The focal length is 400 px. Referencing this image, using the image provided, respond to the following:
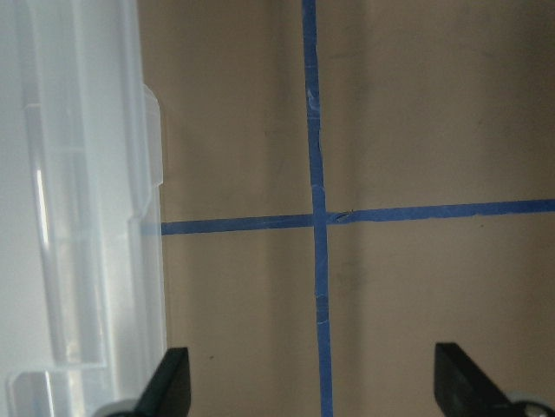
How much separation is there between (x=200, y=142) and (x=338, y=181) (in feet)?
0.357

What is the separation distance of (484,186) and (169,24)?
0.265 meters

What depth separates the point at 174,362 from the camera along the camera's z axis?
5.19 inches

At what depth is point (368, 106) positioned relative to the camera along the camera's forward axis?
0.301m

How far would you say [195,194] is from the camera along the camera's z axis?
311mm

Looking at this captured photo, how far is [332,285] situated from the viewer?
322 mm

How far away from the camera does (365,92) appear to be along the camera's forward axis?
299mm

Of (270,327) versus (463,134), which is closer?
(463,134)

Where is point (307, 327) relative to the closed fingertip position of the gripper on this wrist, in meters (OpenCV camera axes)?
(0.011, 0.038, 0.167)

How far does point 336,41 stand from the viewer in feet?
0.963

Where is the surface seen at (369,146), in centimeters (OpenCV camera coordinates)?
(6.9, -4.7, 30.6)

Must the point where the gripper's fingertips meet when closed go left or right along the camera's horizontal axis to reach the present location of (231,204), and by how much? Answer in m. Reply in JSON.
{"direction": "left", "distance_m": 0.048}

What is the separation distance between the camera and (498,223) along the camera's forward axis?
12.40 inches

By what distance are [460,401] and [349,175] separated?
0.667ft

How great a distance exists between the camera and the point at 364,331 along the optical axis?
0.328m

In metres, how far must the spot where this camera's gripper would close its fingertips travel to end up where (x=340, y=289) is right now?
0.167

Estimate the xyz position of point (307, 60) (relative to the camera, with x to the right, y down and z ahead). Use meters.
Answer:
(0.021, -0.108, 0.296)

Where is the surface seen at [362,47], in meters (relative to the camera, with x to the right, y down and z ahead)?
(0.060, -0.117, 0.294)

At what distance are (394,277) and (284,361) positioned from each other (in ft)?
0.371

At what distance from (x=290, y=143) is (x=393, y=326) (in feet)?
0.554

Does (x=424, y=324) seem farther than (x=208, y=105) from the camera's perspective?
Yes

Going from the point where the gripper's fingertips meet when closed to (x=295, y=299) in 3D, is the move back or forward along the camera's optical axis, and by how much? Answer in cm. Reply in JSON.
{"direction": "forward", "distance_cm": 16.4}

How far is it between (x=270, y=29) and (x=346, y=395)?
29.6cm

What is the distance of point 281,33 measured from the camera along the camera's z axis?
0.293 meters
